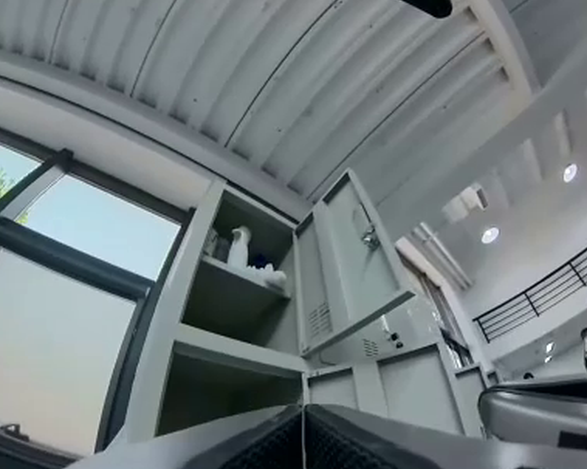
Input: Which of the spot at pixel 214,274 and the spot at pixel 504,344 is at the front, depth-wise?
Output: The spot at pixel 214,274.
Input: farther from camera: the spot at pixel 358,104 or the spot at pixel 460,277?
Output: The spot at pixel 460,277.
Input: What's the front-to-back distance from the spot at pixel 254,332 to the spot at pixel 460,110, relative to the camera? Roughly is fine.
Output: 0.8 m.
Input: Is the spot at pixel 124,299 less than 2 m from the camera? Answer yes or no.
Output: Yes.
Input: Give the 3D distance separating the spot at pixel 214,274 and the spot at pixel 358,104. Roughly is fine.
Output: 1.4 m.
